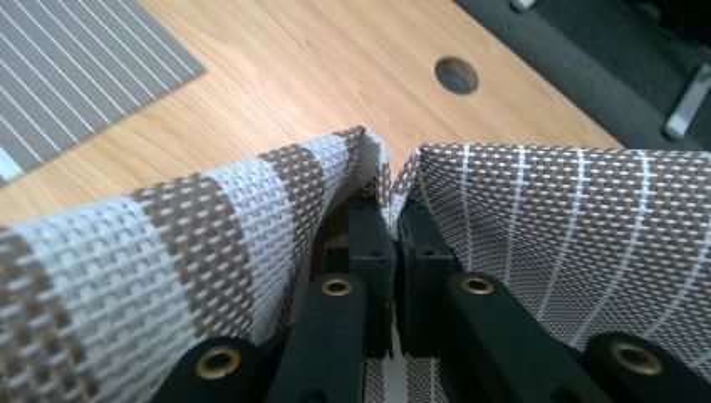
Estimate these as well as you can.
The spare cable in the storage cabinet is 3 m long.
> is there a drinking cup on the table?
No, no cup in view
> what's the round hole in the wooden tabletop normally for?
Routing cables through the desk
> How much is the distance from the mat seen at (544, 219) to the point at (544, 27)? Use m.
1.61 m
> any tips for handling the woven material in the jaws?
Keep a firm pinch on the fold and move slowly so the woven material doesn't slip out.
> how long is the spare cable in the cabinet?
3 m
